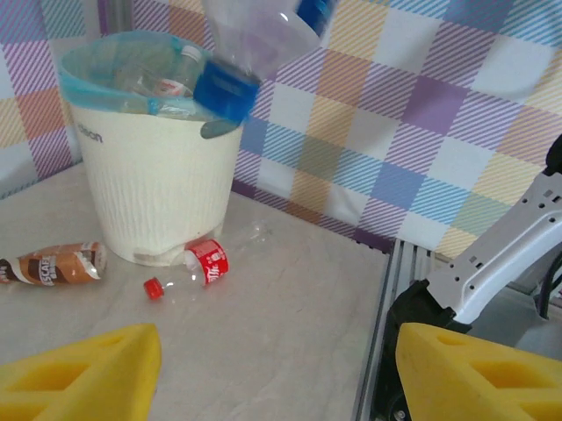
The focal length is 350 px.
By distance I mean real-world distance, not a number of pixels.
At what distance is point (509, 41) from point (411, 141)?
0.699 ft

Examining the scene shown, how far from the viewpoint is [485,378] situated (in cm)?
6.3

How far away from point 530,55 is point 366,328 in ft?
1.657

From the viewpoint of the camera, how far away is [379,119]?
0.670 metres

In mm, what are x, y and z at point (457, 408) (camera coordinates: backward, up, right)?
(-64, -37, 34)

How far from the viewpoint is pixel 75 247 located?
50.3 cm

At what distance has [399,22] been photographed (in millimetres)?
578

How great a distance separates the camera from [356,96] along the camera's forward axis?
664 mm

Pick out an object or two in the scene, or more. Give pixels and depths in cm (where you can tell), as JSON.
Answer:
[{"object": "brown-labelled bottle", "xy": [57, 264], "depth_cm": 48.4}, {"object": "red label", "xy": [204, 261], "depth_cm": 54.2}, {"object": "blue cap", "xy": [226, 90]}, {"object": "teal bag liner", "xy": [92, 87], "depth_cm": 39.1}, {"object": "beige table", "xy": [290, 299], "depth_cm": 58.1}, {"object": "loose red cap", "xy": [155, 288], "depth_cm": 51.3}]

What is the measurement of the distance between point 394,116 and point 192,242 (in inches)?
17.41

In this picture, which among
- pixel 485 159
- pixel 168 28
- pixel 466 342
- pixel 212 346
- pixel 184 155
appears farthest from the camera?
pixel 168 28

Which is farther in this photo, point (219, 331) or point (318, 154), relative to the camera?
point (318, 154)

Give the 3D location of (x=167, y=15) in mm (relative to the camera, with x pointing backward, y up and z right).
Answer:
(-727, 418, -231)

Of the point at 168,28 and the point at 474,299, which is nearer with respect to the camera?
the point at 474,299

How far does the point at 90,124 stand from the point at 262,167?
44.6 cm

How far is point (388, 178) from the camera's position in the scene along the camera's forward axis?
722 millimetres

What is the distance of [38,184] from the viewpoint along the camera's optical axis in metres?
0.697

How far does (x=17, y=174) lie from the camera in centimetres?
68.1
